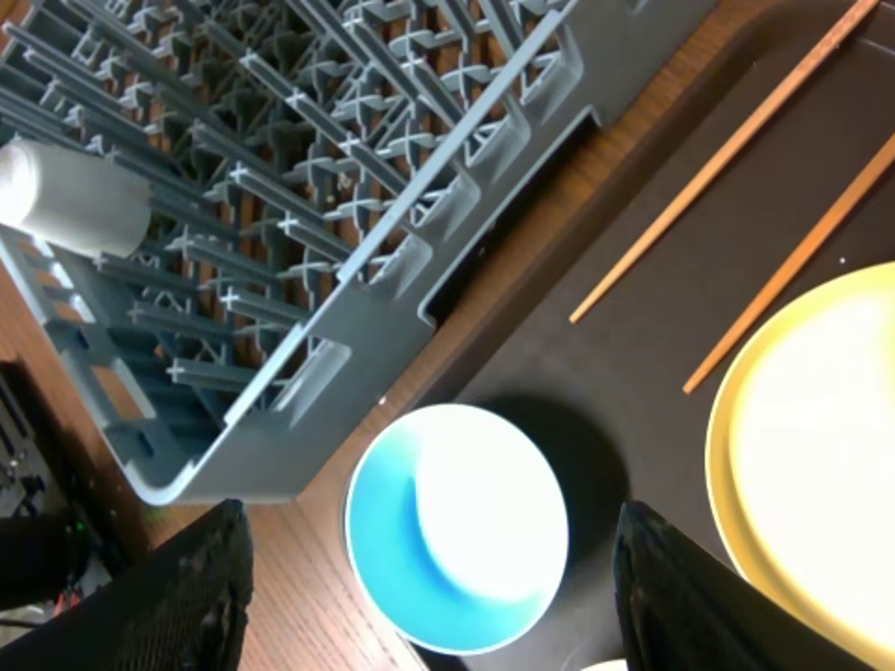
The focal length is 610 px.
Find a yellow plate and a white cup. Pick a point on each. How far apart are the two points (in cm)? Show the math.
Yellow plate: pixel (867, 453), depth ≈ 26.8 cm
White cup: pixel (60, 194), depth ≈ 39.1 cm
Difference in the image plane ≈ 45.9 cm
Depth difference = 39.1 - 26.8 = 12.3 cm
Straight-line distance = √(difference in the image plane² + depth difference²) = √(45.9² + 12.3²) = 47.5 cm
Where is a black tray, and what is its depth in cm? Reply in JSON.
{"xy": [582, 381], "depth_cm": 32.9}
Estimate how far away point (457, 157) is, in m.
0.289
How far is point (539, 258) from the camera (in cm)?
35.3
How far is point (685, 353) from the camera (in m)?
0.310
